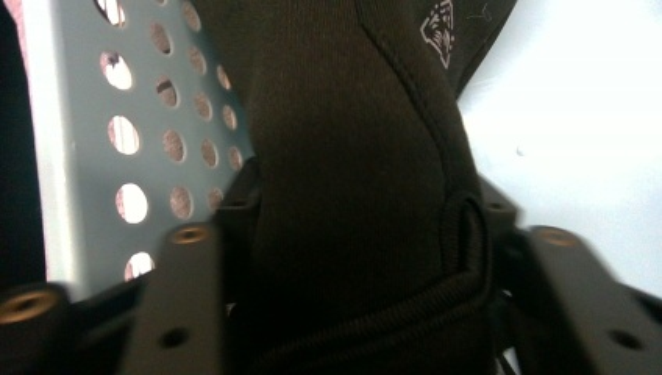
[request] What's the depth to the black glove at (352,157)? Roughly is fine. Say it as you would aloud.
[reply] seven centimetres
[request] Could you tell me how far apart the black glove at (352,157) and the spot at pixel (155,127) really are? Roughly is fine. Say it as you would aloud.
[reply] five centimetres
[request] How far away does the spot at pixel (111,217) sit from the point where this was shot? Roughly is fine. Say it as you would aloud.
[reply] seven centimetres
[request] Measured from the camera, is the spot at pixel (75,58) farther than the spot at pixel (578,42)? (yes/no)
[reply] no
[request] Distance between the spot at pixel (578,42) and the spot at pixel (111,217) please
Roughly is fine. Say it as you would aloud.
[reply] fifteen centimetres
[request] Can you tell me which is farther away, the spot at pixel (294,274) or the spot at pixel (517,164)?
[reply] the spot at pixel (517,164)
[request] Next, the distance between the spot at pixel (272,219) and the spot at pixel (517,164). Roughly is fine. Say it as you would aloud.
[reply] nine centimetres
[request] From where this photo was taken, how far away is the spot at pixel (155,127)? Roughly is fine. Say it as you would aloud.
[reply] eight centimetres
